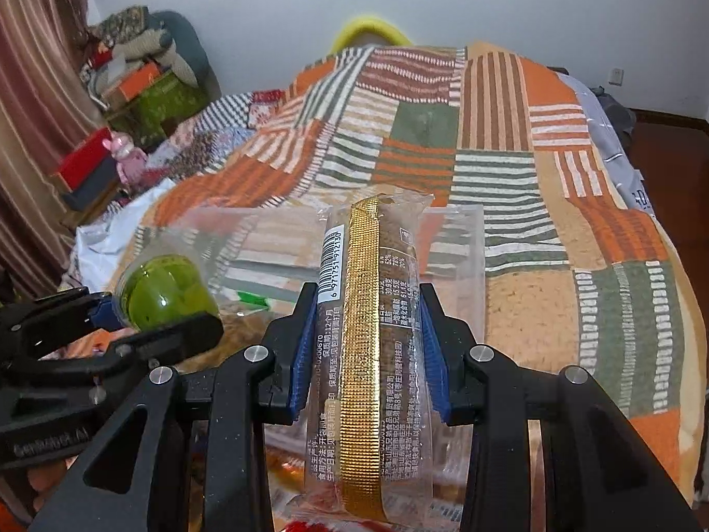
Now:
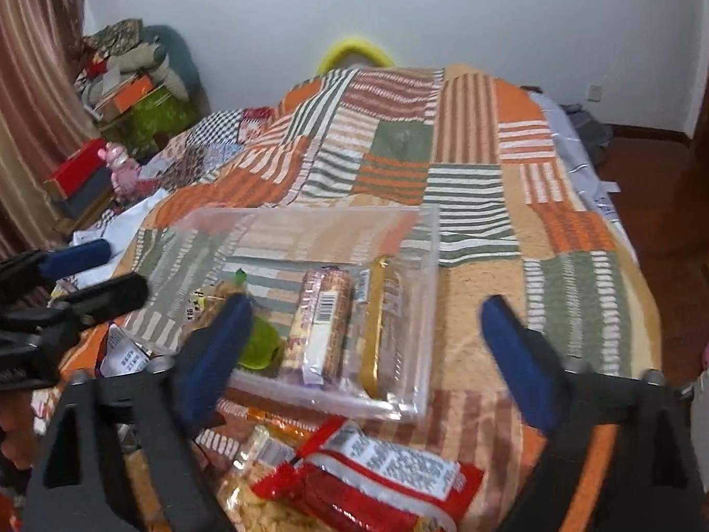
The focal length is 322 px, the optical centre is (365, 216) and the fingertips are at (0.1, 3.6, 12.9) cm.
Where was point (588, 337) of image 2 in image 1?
[642, 363]
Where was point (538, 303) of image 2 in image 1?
[592, 325]
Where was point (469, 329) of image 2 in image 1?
[514, 356]
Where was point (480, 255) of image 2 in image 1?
[524, 264]
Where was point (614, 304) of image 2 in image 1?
[669, 323]
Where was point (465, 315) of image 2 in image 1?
[509, 338]
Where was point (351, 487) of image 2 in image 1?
out of view
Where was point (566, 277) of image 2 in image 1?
[621, 292]
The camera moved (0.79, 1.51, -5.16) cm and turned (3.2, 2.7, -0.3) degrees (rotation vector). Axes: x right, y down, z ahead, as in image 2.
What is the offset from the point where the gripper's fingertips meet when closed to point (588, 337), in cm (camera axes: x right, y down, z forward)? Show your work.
Same point in image 1: (642, 363)
Lens distortion: too large to triangulate
Depth: about 20.0 cm
Right of the camera: about 18.1 cm
Down from the camera: about 9.8 cm
From the fingertips = (right, down, depth) - fingertips = (18.1, 9.8, 20.0) - (0.1, 3.6, 12.9) = (18.0, 6.2, 7.1) cm
Between the fingers? no
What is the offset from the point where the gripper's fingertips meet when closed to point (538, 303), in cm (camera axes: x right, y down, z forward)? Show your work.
Same point in image 1: (592, 325)
Lens distortion: too large to triangulate
Depth: about 22.9 cm
Right of the camera: about 14.2 cm
Down from the camera: about 7.1 cm
From the fingertips = (right, down, depth) - fingertips = (14.2, 7.1, 22.9) - (0.1, 3.6, 12.9) = (14.1, 3.5, 10.0) cm
Between the fingers? no
